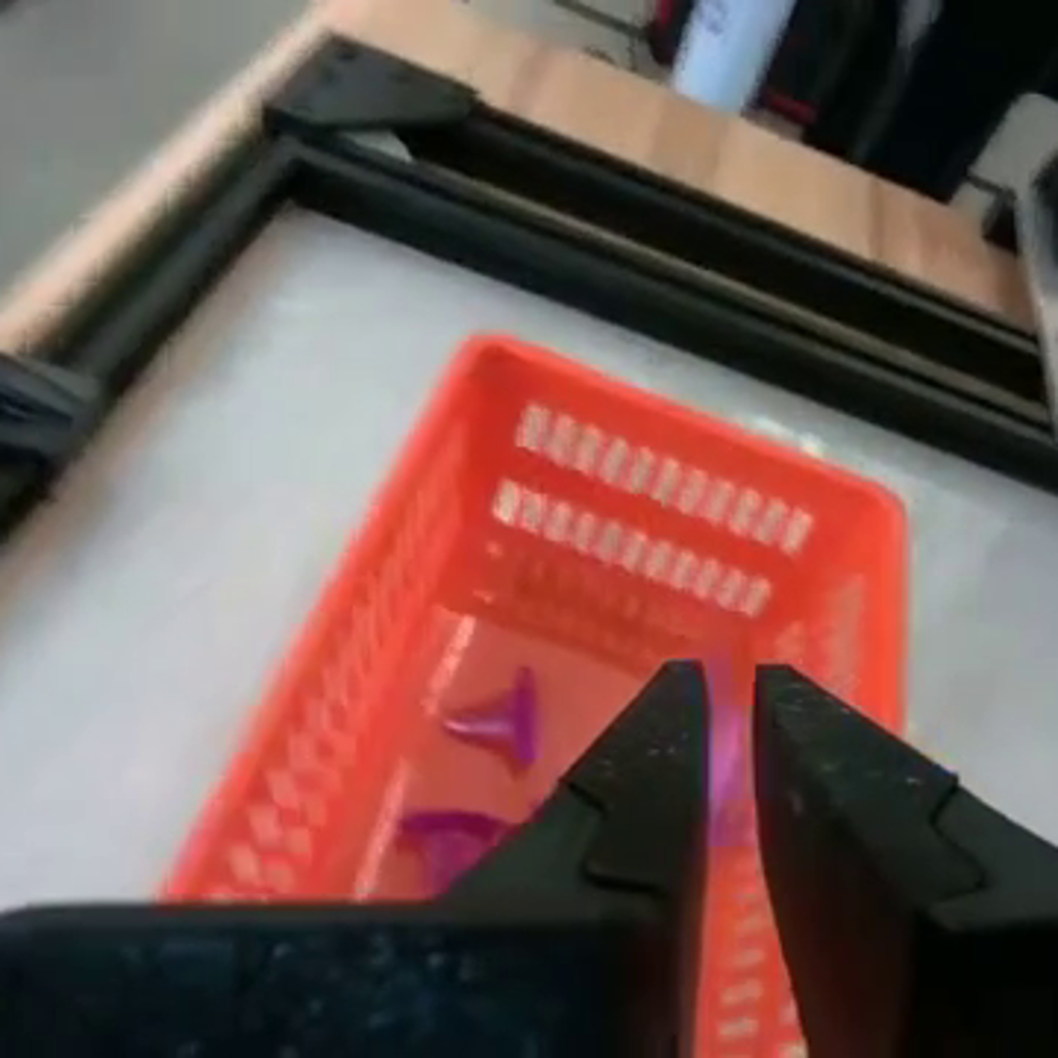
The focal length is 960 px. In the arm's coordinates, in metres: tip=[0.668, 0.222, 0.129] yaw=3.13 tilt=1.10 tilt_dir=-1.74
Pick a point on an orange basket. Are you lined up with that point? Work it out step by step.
Orange basket: pixel (601, 539)
Where the gripper would land if lowered vertically: (530, 998)
Error right in the picture ≈ 0.006 m
Error up in the picture ≈ 0.110 m
Picture right, in the arm's axes = (cos(yaw), sin(yaw)) = (cos(3.13), sin(3.13)) = (-1.000, 0.012)
Picture up, in the arm's axes = (-sin(yaw), cos(yaw)) = (-0.012, -1.000)
Move = error right × picture right + error up × picture up = 0.006 × (-1.000, 0.012) + 0.110 × (-0.012, -1.000) = (-0.007, -0.110) m
Target = tip + move = (0.668, 0.222) + (-0.007, -0.110) = (0.661, 0.112) m
Distance to move = √((-0.007)² + (-0.110)²) = 0.110 m
Lined up (within 0.02 m)? 0.110 ≥ 0.02, so no
